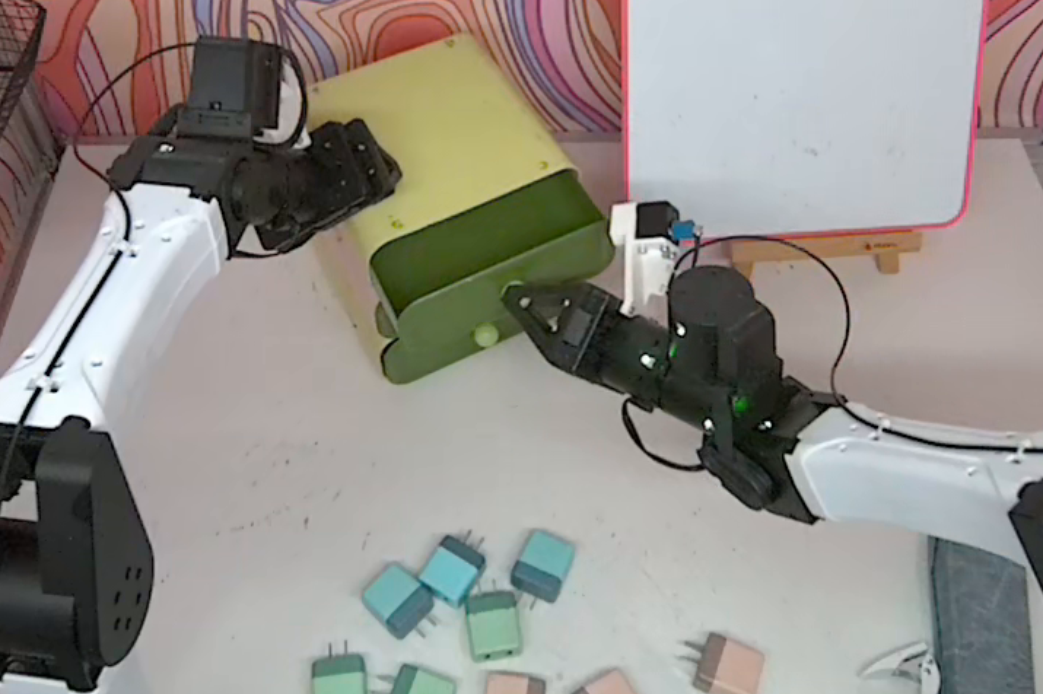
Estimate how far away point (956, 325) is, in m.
1.06
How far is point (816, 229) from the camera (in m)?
1.06
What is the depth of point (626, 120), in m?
1.02
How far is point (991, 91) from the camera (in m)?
1.23
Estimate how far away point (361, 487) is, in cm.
95.7
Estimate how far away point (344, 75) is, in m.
0.97
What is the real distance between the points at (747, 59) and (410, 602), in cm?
56.9
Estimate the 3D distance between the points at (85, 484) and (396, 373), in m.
0.53
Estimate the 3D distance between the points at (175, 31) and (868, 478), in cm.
85.8
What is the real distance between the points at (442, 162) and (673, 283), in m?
0.27
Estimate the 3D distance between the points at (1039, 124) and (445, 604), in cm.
89.0
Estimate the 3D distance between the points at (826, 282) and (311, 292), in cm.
52.0
